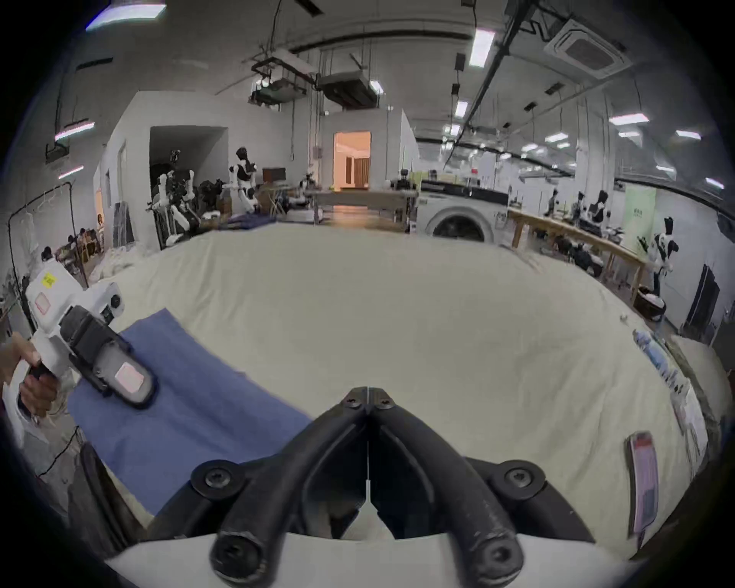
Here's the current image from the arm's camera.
Comparing the point at (240, 125) and the point at (383, 120), the smaller distance from the camera belongs to the point at (240, 125).
Comparing the point at (462, 111) and the point at (285, 219), the smaller distance from the camera belongs to the point at (285, 219).
Comparing the point at (324, 150) and the point at (495, 224), the smaller distance from the camera belongs to the point at (495, 224).
The point at (311, 167) appears at a camera distance of 5.33 m.
Going straight from the point at (324, 150) to the point at (311, 167) covers 0.78 m.
